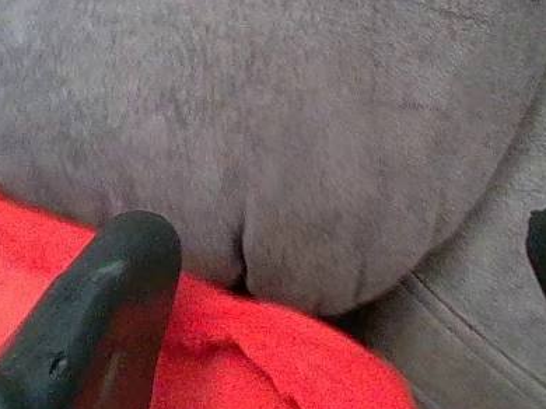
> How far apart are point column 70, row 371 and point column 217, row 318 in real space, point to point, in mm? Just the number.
52
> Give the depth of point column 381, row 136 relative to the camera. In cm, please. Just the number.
13.7
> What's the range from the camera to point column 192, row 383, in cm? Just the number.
10.8
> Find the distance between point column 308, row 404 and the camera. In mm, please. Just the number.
98
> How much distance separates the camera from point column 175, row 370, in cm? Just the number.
11.0
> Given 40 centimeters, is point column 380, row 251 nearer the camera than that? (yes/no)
yes
